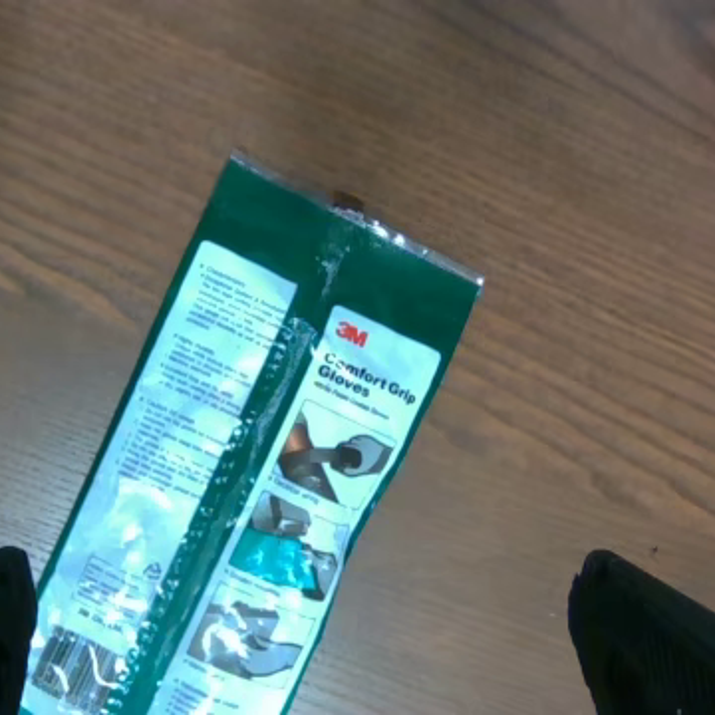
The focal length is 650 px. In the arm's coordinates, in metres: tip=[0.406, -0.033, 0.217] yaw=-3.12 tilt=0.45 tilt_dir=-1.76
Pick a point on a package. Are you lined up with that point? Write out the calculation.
Package: at (304, 336)
Where the gripper would land: (251, 420)
Gap right in the picture: about 0.025 m
Gap up in the picture: about 0.040 m
Picture right, in the arm's axes = (cos(yaw), sin(yaw)) = (cos(-3.12), sin(-3.12)) = (-1.000, -0.022)
Picture up, in the arm's axes = (-sin(yaw), cos(yaw)) = (0.022, -1.000)
Move = gap right * picture right + gap up * picture up = 0.025 * (-1.000, -0.022) + 0.040 * (0.022, -1.000) = (-0.024, -0.041) m
Target = tip + move = (0.406, -0.033) + (-0.024, -0.041) = (0.382, -0.074) m
Distance to move = sqrt((-0.024)^2 + (-0.041)^2) = 0.048 m
Lined up (within 0.02 m)? 0.048 >= 0.02, so no
